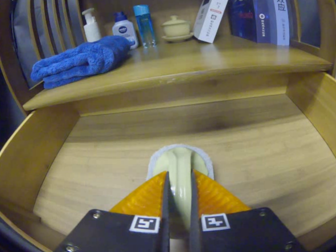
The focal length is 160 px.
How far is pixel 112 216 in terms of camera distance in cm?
7.3

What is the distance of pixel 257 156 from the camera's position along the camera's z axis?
19.4cm

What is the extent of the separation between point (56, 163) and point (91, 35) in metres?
0.378

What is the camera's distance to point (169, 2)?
342 millimetres

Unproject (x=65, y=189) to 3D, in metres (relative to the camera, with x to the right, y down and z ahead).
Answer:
(-0.157, 0.115, 0.198)

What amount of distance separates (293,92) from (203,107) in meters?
0.191

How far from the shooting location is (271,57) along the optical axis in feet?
0.586

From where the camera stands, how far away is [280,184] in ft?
0.497

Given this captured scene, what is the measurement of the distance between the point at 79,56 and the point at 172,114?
199mm

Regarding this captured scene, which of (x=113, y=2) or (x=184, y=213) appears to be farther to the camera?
(x=113, y=2)

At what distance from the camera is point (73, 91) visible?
195mm

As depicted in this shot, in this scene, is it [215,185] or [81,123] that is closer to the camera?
[215,185]

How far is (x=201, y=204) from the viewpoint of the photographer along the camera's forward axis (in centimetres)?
9.4

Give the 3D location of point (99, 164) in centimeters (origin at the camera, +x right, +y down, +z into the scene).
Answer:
(-10.6, 7.1, 23.5)

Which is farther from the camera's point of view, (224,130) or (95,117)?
(95,117)

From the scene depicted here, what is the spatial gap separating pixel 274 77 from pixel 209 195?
286 millimetres

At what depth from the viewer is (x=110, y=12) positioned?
36.1cm
